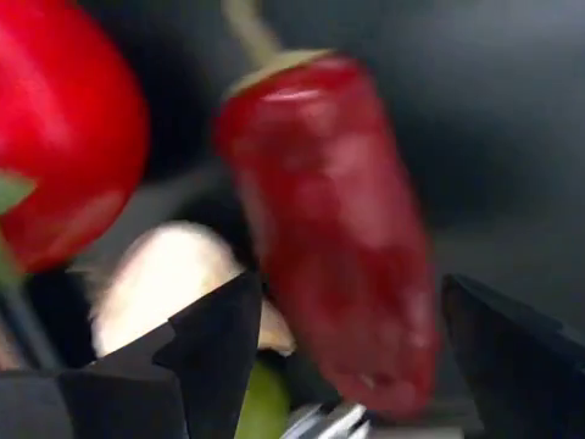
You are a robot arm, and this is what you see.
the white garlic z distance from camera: 112 mm
